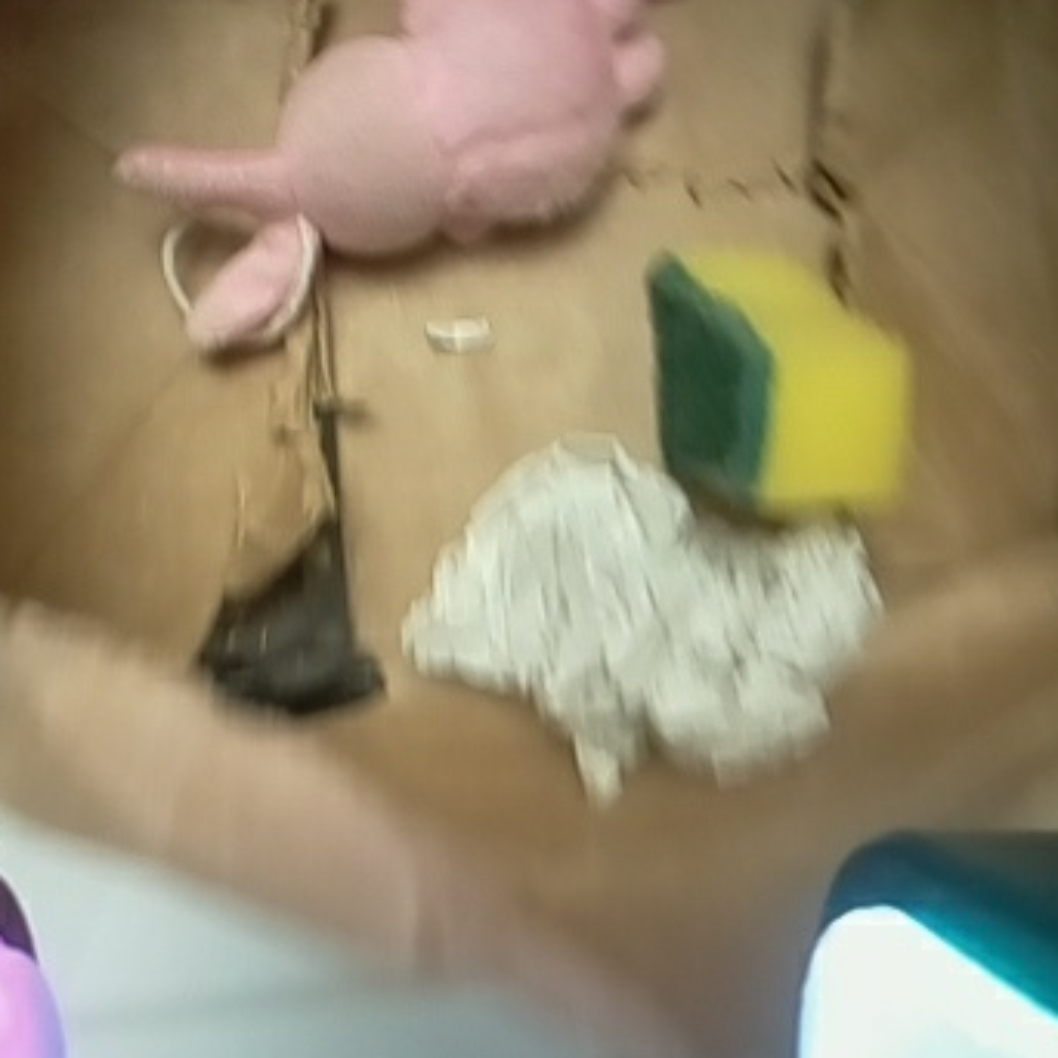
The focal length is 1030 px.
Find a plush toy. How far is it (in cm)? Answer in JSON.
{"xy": [456, 125], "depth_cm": 17.3}
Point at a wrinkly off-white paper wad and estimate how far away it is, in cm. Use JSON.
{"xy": [645, 607], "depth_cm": 15.7}
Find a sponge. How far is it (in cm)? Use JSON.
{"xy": [784, 382], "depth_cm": 15.3}
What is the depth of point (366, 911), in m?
0.091
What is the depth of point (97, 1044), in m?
0.210
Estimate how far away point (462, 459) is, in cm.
20.5
